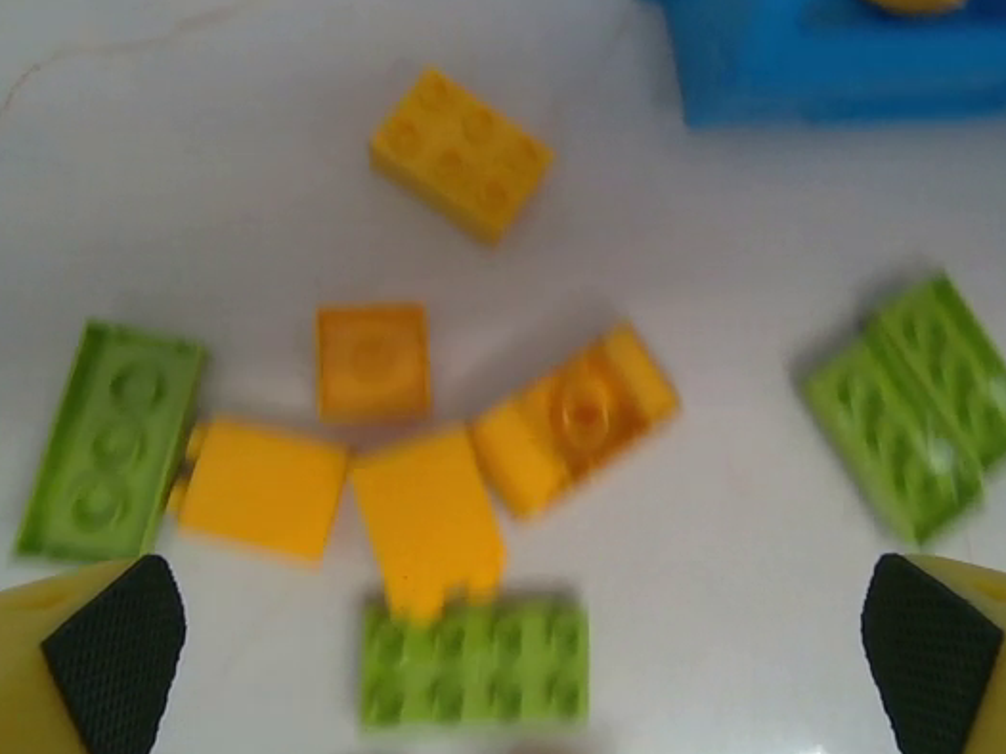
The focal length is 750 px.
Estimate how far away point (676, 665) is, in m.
0.224
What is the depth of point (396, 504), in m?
0.190
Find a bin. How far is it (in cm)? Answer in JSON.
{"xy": [852, 48], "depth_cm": 21.1}
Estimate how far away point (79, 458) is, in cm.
19.6
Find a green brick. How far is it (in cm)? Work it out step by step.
Position in the image: (473, 663)
Opposite edges: (358, 662), (589, 656)
Size in the image = sqrt((589 - 358)**2 + (662 - 656)**2) = 231 px
Real size ~ 6.4 cm
Depth = focal length * real size / size in the image = 750 * 6.4 / 231 = 20.8 cm
